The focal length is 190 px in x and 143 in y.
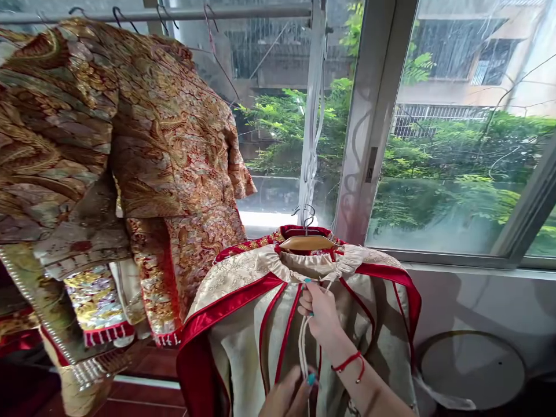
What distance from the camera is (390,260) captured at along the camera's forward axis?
0.388m

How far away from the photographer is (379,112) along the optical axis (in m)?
0.618

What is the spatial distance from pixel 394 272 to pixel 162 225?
0.541m

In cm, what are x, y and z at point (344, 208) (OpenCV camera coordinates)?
(30.6, -0.1, 80.5)

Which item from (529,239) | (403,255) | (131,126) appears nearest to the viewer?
(131,126)

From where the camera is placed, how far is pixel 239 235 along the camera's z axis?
0.787 metres

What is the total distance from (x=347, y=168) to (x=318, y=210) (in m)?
0.282

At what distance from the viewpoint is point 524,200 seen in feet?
2.168

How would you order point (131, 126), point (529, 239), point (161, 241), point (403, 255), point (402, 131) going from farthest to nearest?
point (402, 131) > point (403, 255) > point (529, 239) > point (161, 241) > point (131, 126)

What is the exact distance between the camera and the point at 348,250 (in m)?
0.403

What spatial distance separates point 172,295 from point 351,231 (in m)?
0.708

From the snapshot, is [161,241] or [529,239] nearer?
[161,241]

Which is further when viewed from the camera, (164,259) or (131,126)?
(164,259)

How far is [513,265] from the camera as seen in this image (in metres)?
0.768

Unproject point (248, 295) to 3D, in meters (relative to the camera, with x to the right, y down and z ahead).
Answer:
(-0.057, 0.242, 0.410)

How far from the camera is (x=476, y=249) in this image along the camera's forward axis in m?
0.835

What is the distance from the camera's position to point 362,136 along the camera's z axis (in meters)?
0.669

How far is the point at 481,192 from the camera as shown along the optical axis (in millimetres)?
1657

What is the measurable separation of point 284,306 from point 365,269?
20.7cm

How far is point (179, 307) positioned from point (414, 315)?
24.24 inches

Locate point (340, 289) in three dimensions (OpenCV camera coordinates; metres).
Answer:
(0.144, 0.243, 0.406)

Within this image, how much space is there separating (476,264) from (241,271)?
131.5cm
